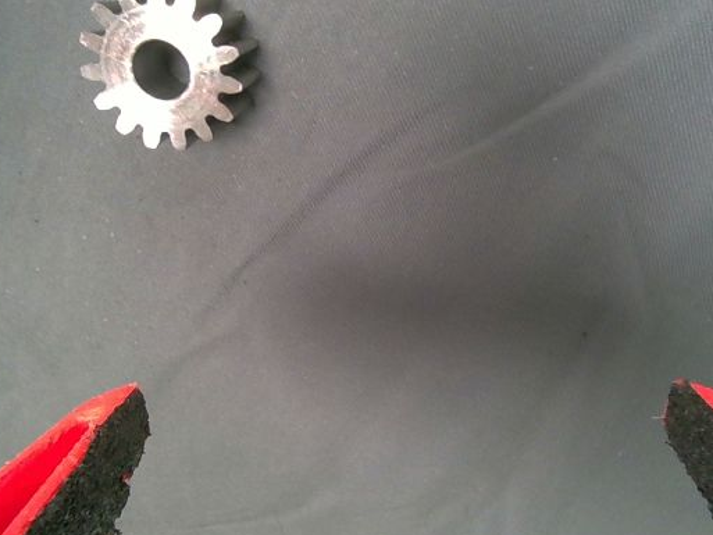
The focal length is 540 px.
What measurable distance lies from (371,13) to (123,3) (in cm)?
6.4

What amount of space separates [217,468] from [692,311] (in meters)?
0.199

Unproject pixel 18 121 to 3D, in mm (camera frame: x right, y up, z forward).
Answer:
(-105, 45, 166)

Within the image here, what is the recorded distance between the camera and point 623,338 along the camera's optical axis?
19.3 centimetres

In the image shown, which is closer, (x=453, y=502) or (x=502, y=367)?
(x=502, y=367)

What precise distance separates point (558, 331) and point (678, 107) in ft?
0.270

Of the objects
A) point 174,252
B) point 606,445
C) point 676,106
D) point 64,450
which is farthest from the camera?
point 606,445

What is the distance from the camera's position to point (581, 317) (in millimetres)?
190

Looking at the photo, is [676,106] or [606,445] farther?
[606,445]

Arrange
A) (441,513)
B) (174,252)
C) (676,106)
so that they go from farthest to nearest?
(441,513)
(174,252)
(676,106)

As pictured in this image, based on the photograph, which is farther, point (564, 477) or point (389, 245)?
point (564, 477)

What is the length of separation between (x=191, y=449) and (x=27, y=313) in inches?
3.33

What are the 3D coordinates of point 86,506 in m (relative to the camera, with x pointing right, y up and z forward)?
(-0.038, -0.034, 0.075)

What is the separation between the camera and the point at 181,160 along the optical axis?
0.169m

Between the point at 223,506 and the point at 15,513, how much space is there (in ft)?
0.635

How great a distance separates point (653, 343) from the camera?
0.194 m

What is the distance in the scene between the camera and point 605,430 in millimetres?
213

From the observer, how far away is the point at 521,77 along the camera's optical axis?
0.154m

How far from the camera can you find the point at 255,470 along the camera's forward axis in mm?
231

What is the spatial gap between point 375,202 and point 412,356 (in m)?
0.062

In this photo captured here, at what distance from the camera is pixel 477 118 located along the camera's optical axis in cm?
16.0

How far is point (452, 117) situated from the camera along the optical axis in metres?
0.160

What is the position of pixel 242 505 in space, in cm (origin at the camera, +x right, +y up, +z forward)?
(-5.2, -10.8, 24.1)
